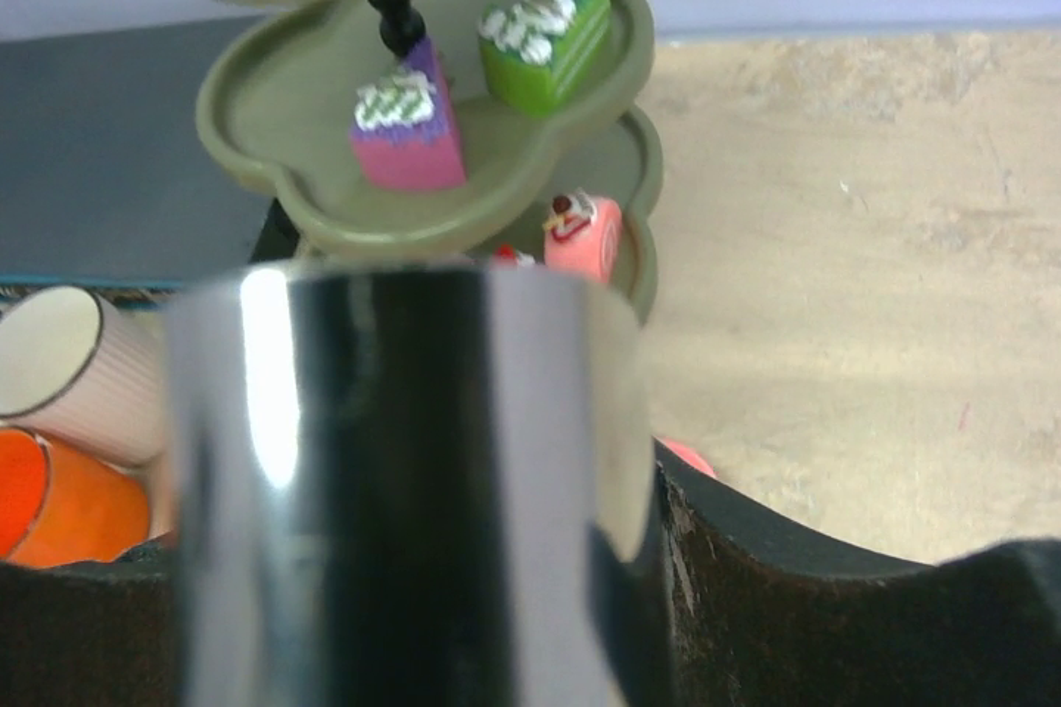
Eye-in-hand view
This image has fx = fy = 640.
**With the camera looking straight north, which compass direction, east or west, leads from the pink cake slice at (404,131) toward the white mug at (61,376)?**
west

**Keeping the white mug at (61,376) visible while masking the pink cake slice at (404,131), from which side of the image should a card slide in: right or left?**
right

